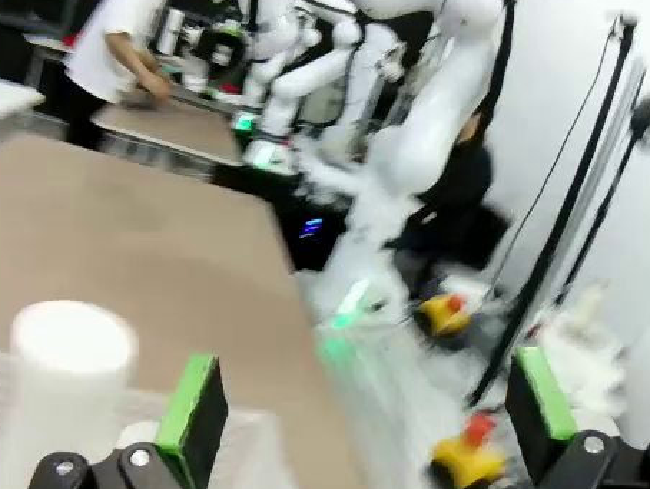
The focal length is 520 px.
<question>Okay, how far behind the point at (x=317, y=397) does the point at (x=484, y=336) sit? Measure in cm.</question>
<answer>61.5</answer>
<question>Okay, how far behind the point at (x=218, y=268) does the point at (x=573, y=400) sit? Measure in cm.</question>
<answer>21.0</answer>
<question>How far are the point at (x=401, y=200) and the point at (x=484, y=336) from each other? Measure in cm.</question>
<answer>39.5</answer>
<question>Tell me the distance from the viewpoint to the point at (x=368, y=296). Measure in cm.</question>
<answer>105.6</answer>
